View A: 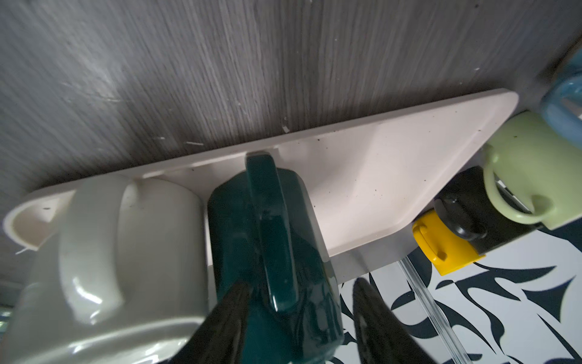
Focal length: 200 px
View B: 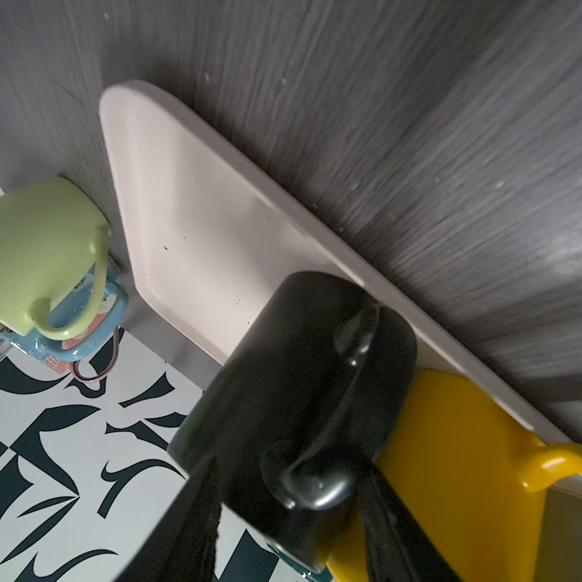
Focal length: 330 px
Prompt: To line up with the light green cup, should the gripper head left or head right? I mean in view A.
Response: Right.

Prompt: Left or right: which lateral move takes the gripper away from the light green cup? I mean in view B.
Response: Right.

